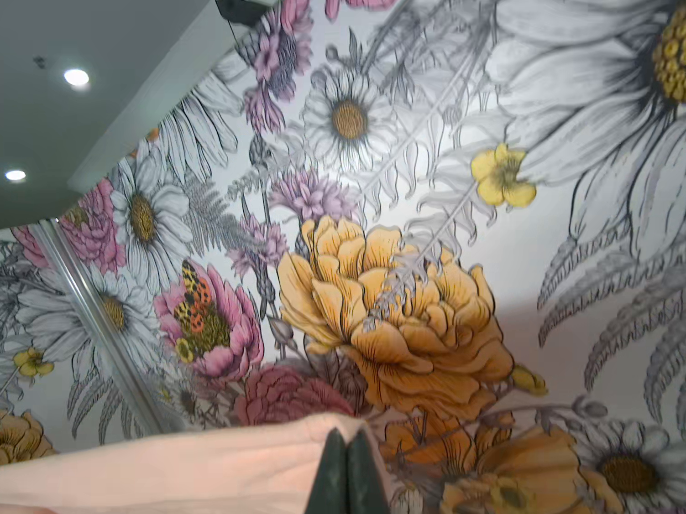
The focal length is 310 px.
camera range to the point at (126, 423)	80.7 centimeters.
viewer distance to the point at (661, 367)	30.6 centimeters.
direct distance the point at (661, 367)–the point at (126, 423)	107.4 centimeters.
true distance the point at (492, 387) to the point at (644, 326)	17.0 centimeters.
farther one between the point at (613, 209) and the point at (492, 387)	The point at (492, 387).
d(the point at (347, 100), the point at (663, 310))	39.0 centimeters.
distance from camera to the point at (663, 310)	29.3 centimeters.
